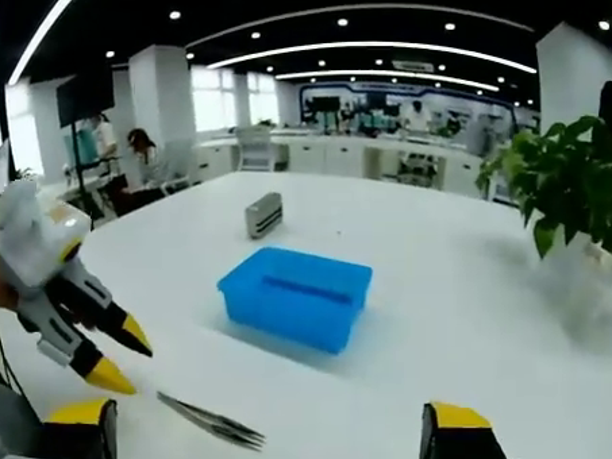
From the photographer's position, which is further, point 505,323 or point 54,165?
point 54,165

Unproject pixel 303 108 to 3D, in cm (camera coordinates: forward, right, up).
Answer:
(613.8, 0.7, 276.4)

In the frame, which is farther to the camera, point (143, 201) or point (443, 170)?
point (443, 170)

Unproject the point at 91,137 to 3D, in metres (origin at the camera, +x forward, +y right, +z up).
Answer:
(1.369, -1.309, 0.646)

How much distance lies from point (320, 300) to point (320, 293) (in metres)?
0.015

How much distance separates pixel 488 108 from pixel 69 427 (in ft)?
20.640

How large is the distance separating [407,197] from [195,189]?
757mm

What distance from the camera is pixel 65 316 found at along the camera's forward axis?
0.550ft

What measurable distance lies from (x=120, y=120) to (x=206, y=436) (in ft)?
16.129

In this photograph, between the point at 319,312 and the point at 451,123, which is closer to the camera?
the point at 319,312

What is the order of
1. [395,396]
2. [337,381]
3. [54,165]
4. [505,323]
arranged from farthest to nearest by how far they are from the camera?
[54,165] > [505,323] > [337,381] > [395,396]

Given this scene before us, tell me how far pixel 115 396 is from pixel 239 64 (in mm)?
6544

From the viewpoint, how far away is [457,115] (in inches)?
187.82

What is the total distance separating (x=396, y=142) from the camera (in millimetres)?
2992

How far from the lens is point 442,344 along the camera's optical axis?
0.301 meters

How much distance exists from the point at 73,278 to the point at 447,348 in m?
0.407

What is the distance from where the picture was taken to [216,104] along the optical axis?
17.777ft

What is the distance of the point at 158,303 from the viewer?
373 mm

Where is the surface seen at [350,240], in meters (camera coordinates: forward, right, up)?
(0.570, 0.089, -0.022)

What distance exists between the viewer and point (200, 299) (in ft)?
1.265

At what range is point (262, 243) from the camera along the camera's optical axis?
0.559 m

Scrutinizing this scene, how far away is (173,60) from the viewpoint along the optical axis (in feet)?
11.168

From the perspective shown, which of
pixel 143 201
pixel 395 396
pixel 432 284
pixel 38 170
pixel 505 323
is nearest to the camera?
pixel 395 396
